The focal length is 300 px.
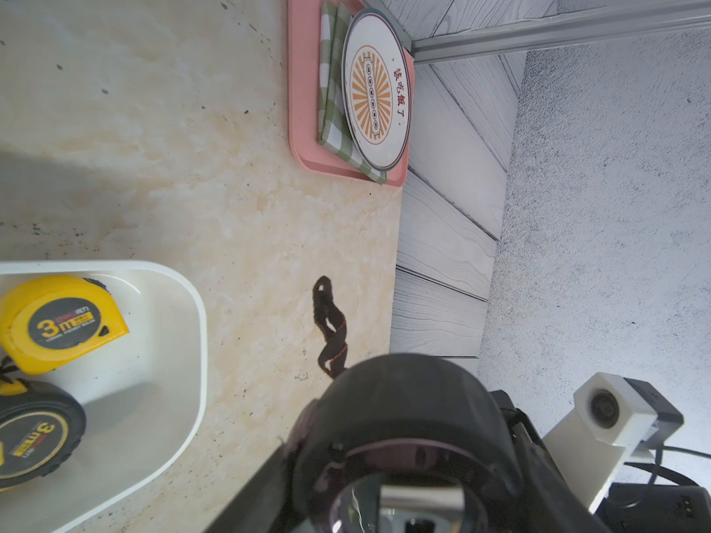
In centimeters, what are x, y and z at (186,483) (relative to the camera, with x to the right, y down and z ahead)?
(-18.5, 22.7, 34.7)

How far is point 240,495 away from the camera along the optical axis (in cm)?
7.1

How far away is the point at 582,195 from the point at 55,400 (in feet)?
2.312

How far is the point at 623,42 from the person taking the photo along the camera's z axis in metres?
0.445

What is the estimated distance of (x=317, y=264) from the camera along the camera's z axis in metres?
0.467

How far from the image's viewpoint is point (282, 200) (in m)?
0.395

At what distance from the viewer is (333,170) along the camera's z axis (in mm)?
451

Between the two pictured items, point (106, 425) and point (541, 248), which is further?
point (541, 248)

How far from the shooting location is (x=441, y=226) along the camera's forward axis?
0.635m

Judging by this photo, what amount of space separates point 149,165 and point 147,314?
0.121 meters

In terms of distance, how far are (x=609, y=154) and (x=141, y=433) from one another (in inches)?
28.47

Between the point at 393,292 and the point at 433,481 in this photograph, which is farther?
the point at 393,292

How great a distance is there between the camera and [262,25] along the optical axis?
34.0 centimetres

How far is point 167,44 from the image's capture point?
10.94 inches

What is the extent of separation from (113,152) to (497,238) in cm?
58.2

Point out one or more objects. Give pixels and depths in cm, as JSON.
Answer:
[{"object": "pink tray", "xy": [302, 92], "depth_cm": 38.3}, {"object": "green checked cloth", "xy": [332, 83], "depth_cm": 40.0}, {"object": "patterned plate", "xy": [373, 92], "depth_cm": 46.0}]

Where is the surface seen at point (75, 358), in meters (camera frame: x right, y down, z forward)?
(-0.193, 0.061, 0.233)

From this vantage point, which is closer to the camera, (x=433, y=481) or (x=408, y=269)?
(x=433, y=481)
